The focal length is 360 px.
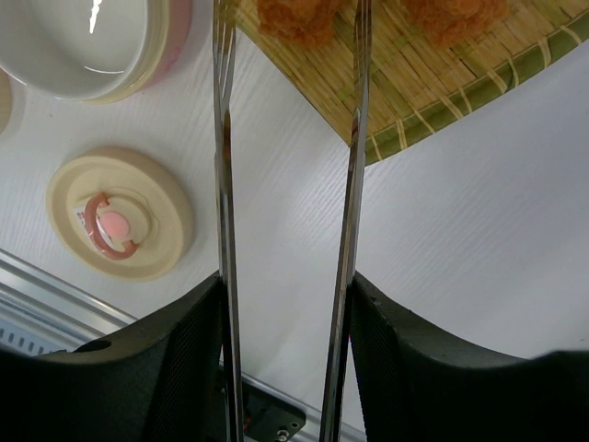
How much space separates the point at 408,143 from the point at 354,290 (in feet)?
0.424

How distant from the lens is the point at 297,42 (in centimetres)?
20.5

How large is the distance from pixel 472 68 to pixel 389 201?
0.104 meters

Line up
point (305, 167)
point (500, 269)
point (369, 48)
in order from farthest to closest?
1. point (500, 269)
2. point (305, 167)
3. point (369, 48)

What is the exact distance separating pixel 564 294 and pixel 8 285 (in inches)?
20.26

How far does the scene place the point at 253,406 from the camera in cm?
40.1

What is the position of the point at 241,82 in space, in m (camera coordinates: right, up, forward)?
(-0.036, 0.096, 0.244)

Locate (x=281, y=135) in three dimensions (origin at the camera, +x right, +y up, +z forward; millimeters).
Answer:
(-9, 63, 259)

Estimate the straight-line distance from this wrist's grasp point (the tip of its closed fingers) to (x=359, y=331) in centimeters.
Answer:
4.5

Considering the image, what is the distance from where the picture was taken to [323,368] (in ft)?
1.211

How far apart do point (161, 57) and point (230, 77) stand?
0.167 ft

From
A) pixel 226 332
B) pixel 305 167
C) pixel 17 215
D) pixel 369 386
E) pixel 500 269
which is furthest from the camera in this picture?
pixel 17 215

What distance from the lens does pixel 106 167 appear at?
27.0cm

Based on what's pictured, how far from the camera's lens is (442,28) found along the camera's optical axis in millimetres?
189

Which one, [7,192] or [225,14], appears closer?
[225,14]

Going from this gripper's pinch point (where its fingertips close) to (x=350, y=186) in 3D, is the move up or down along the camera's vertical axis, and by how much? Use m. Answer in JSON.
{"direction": "up", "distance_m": 0.048}

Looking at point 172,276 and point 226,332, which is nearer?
point 226,332

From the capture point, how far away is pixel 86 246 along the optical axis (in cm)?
31.0

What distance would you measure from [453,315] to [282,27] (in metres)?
0.270

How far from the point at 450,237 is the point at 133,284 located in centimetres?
28.6

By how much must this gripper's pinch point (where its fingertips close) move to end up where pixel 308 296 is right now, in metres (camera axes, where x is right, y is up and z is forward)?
(0.017, -0.046, 0.177)

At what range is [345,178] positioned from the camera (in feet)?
0.883

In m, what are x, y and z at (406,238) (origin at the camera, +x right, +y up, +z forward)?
(0.089, -0.012, 0.288)

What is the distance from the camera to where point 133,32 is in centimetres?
22.5

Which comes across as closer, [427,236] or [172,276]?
[427,236]

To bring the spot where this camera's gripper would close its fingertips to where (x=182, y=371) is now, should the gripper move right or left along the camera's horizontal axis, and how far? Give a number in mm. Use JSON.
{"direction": "left", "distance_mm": 22}

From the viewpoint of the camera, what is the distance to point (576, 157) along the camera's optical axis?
24.4 centimetres
